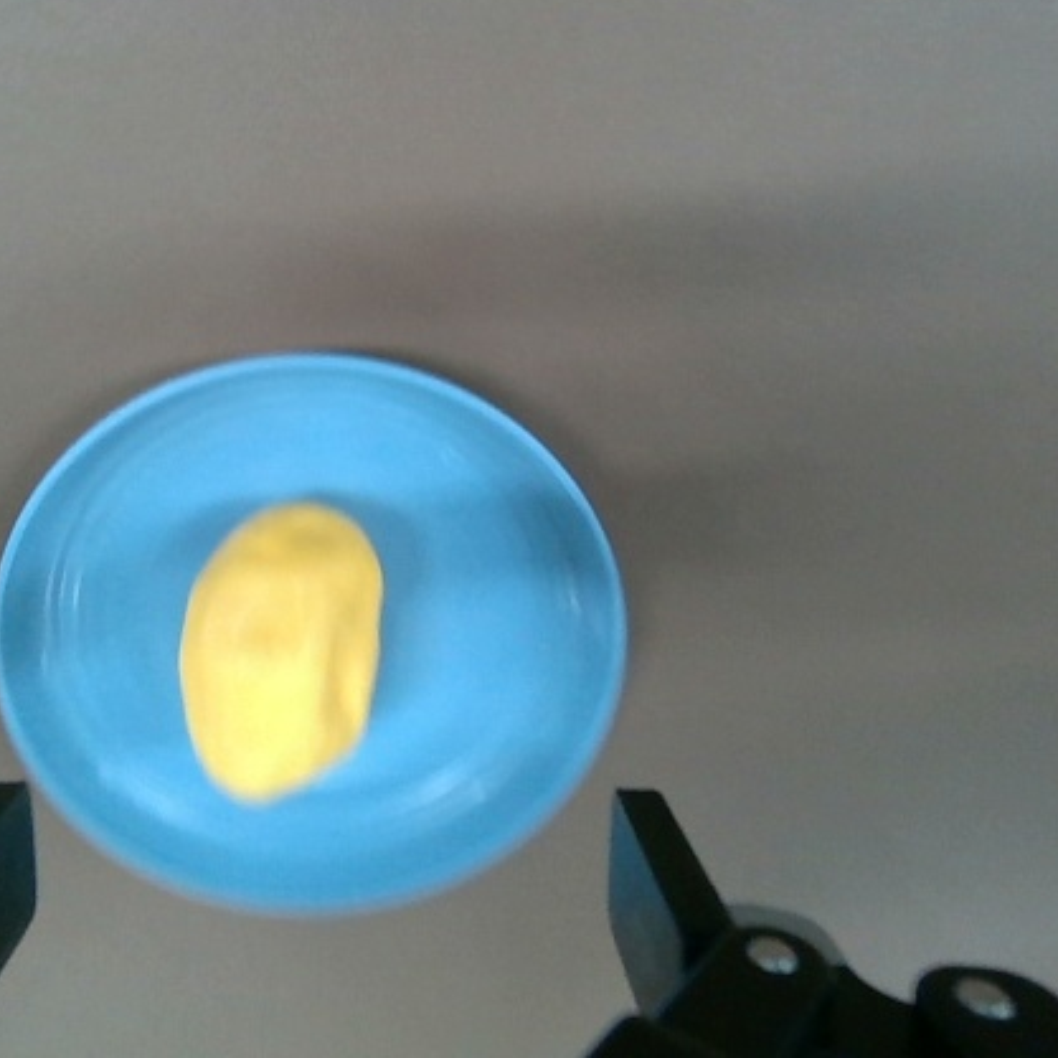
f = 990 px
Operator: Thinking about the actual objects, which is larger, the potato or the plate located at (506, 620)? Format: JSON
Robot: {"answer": "plate"}
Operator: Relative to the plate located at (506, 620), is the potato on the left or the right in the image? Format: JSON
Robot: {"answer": "left"}
